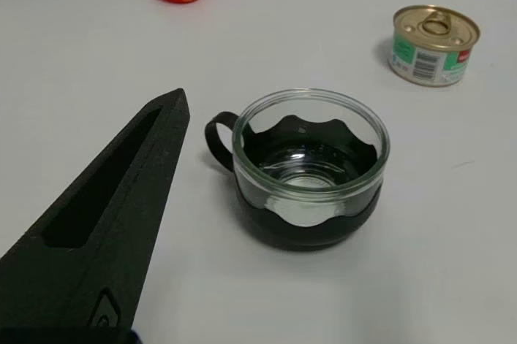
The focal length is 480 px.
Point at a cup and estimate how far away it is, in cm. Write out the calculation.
Position in the image: (304, 158)
Endpoints: (279, 91), (336, 242)
Span in the image = √((336 - 279)² + (242 - 91)²) = 161 px
Actual span ≈ 8.4 cm
Distance = focal length · actual span / span in the image = 480 · 8.4 / 161 = 25.0 cm
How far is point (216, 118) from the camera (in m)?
0.253
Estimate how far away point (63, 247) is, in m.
0.072
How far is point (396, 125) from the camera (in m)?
0.323
